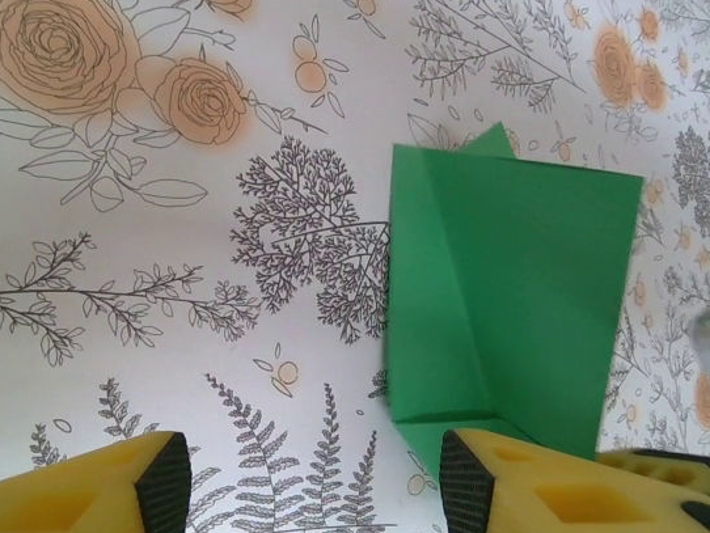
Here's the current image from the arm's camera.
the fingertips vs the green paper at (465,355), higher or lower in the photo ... lower
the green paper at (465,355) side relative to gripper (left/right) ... right
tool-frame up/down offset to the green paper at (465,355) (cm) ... 5.0 down
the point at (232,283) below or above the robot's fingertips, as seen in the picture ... above
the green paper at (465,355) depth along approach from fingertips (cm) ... 9.9
